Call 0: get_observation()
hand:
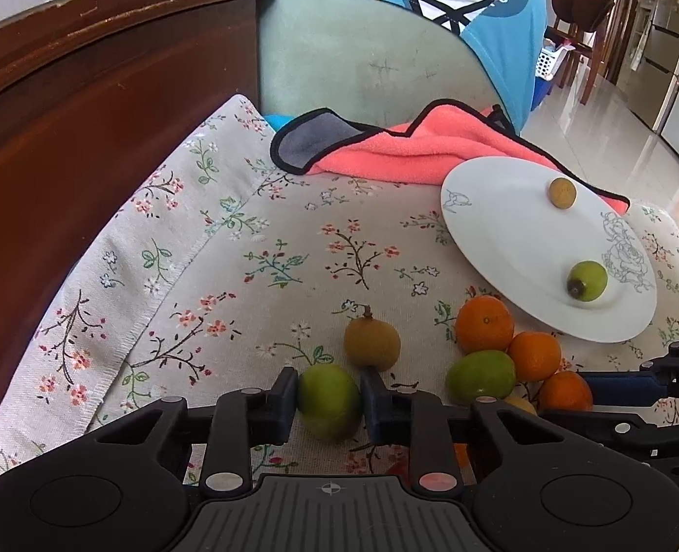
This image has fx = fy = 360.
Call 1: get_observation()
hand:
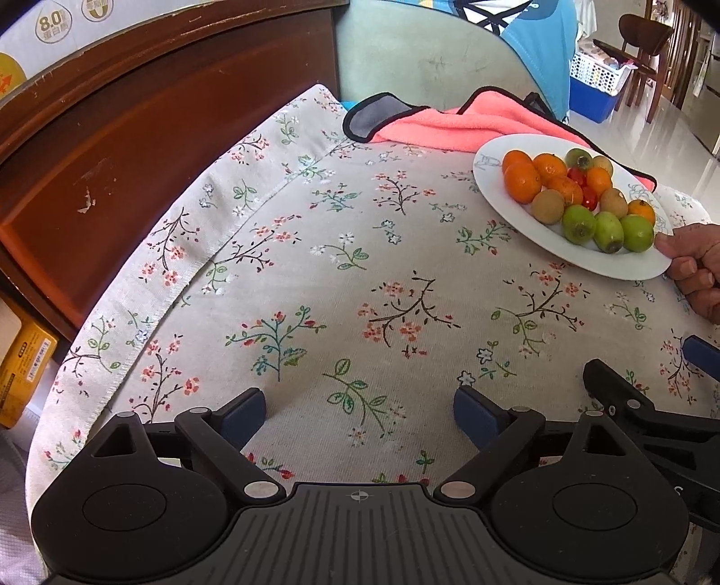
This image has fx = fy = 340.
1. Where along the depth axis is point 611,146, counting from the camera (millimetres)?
1053 millimeters
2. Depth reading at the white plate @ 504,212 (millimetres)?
222 millimeters
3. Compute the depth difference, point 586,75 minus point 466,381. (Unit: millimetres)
882 millimeters
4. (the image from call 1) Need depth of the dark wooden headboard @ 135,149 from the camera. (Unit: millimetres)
180 millimeters
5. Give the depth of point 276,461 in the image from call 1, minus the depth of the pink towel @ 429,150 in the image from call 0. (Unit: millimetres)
-154 millimeters
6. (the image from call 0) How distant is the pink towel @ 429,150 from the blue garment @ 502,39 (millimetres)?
161 millimeters
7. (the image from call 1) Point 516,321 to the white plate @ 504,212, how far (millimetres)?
89 millimeters
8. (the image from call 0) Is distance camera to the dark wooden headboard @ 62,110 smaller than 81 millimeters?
No
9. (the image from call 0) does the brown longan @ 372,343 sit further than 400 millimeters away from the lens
No
